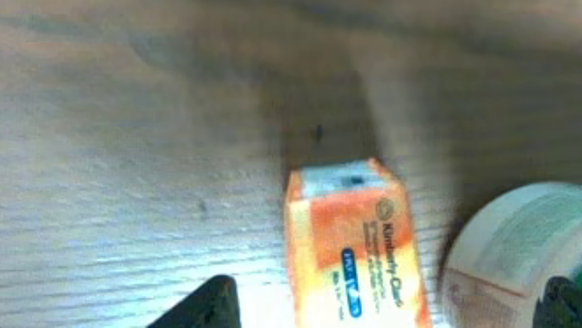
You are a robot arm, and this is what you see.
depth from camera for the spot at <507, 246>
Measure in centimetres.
approx. 13.8 centimetres
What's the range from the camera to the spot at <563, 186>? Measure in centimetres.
approx. 16.1 centimetres
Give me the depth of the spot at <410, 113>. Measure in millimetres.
approx. 170 millimetres
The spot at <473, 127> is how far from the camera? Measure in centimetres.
approx. 17.1 centimetres
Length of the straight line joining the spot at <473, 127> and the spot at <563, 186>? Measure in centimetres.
approx. 3.2 centimetres
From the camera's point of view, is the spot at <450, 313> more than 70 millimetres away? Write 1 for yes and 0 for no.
1
